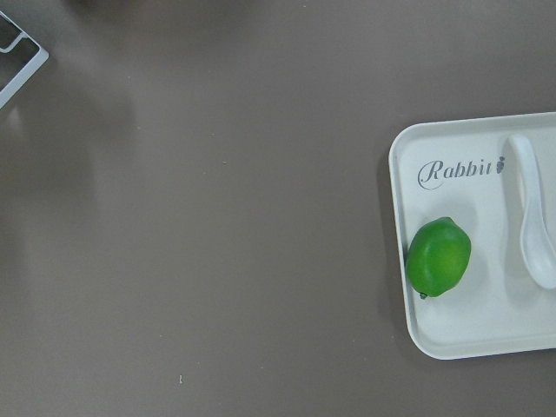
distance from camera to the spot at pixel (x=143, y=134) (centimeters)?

About 39.2cm from the camera.

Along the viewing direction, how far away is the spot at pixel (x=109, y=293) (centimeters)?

That's 37.9cm.

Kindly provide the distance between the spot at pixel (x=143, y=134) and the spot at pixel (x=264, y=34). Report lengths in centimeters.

~15.5cm

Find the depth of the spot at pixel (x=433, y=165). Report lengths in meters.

0.393m.

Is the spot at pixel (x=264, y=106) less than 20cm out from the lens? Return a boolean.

False

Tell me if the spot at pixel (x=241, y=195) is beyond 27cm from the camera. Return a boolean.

True

